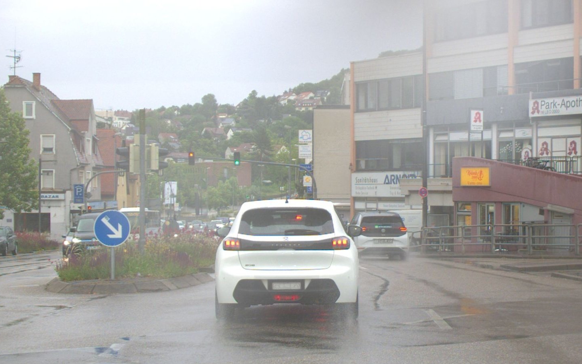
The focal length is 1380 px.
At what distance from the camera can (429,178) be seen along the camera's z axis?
69969 millimetres

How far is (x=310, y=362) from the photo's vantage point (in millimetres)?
12296

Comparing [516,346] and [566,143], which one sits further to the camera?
[566,143]

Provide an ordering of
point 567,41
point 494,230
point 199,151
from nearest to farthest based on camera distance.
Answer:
point 199,151, point 494,230, point 567,41

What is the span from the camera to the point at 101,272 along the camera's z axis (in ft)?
75.1

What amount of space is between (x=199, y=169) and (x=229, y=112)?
105 cm

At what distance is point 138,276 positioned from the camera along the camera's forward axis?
74.5 feet

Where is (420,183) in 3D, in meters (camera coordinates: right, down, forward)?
(6.62, 0.05, 70.54)

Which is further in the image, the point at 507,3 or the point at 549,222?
the point at 507,3

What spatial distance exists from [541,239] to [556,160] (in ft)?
44.9

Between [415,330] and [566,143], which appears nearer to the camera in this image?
[415,330]

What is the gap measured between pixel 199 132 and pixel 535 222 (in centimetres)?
2870

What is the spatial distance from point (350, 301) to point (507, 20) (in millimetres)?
65437

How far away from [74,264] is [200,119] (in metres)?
3.89

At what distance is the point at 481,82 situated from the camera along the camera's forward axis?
7775cm

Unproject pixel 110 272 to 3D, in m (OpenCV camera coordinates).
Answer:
(-3.02, 1.50, 23.01)

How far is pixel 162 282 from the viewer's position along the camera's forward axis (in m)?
22.4

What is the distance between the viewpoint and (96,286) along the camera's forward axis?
22170 millimetres

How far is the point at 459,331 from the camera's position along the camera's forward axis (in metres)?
15.2

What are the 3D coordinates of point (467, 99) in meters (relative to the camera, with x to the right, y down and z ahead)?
(8.86, -4.12, 69.62)

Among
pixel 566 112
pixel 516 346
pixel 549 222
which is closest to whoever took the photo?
pixel 516 346

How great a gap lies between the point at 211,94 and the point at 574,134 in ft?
143

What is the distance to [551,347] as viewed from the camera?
13320mm
